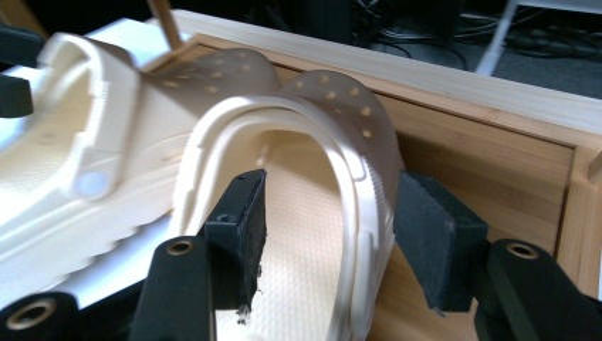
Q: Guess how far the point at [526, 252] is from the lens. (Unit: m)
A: 0.066 meters or so.
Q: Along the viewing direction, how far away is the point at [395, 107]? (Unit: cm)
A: Roughly 28.7 centimeters.
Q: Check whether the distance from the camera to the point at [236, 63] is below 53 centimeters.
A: Yes
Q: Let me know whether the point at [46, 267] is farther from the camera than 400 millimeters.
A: No
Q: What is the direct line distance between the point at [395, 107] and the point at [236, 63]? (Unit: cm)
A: 14.8 centimeters
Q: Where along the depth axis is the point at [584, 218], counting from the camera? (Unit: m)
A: That's 0.195 meters.
